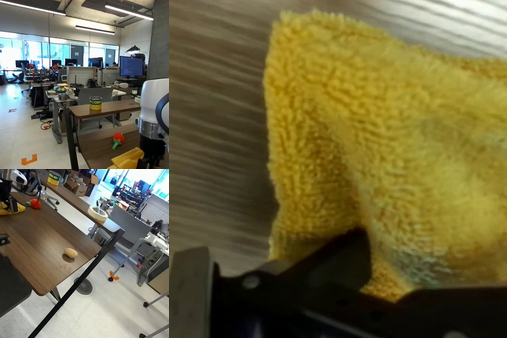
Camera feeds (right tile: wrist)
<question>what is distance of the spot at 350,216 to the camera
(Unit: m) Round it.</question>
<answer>0.13 m</answer>
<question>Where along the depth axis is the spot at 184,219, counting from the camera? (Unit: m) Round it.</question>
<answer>0.14 m</answer>
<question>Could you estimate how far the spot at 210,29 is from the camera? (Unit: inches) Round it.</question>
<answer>5 in</answer>
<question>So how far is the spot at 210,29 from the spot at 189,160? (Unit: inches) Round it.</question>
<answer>2 in</answer>
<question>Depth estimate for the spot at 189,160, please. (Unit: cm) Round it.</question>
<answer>13 cm</answer>
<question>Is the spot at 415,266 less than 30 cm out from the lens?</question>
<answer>Yes</answer>
